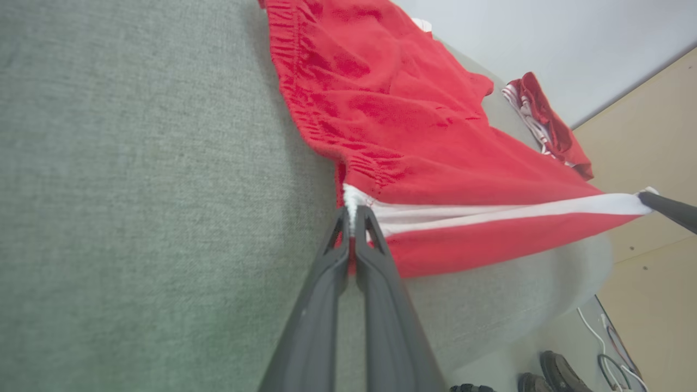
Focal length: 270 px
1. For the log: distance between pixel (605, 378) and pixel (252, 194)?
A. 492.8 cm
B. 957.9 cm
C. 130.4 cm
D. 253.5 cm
C.
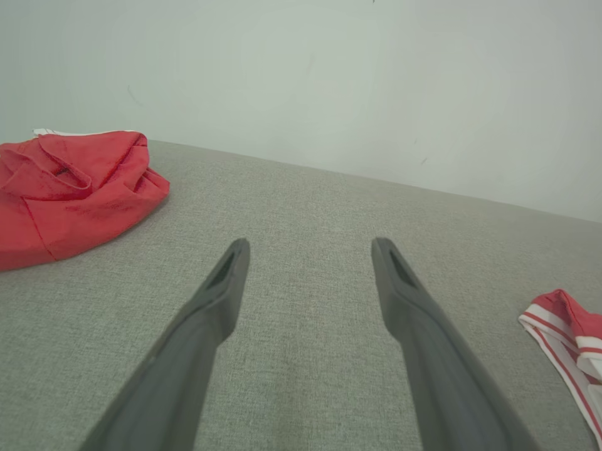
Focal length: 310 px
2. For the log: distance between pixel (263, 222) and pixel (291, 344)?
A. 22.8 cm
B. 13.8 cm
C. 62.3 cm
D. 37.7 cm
B.
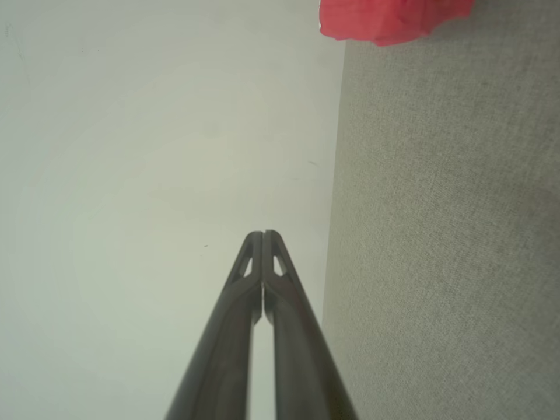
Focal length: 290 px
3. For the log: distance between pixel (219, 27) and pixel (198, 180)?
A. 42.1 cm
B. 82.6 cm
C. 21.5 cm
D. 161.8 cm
C.
